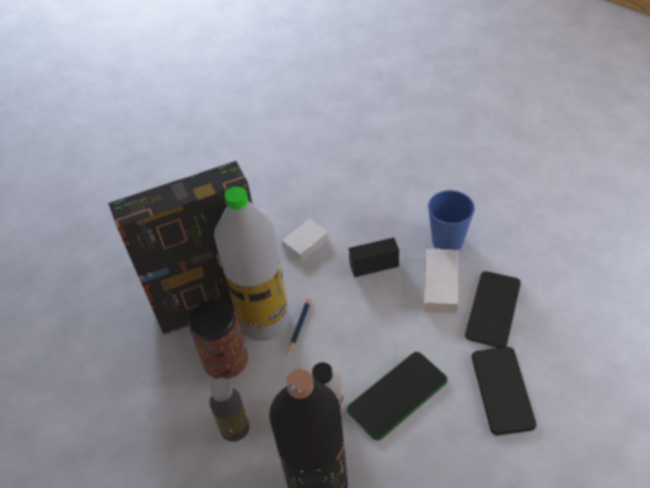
Question: I need to know which is nearer the camera, the jar at (218, 339) or the box at (305, 240).
Answer: the jar

Question: I need to know which is nearer the camera, the spot at pixel (426, 248) or the spot at pixel (167, 108).
Answer: the spot at pixel (426, 248)

Question: I need to know which is nearer the camera, the spot at pixel (55, 446) or the spot at pixel (388, 100).
Answer: the spot at pixel (55, 446)

Question: I need to know which is nearer the camera, the block at (374, 257) or the spot at pixel (223, 342).
Answer: the spot at pixel (223, 342)

Question: What's the as-the-crow-flies distance from the box at (305, 240) to the jar at (218, 339)?
Answer: about 0.31 m

Question: does the spot at pixel (242, 349) sit further than 0.8 m away from the lens
Answer: yes

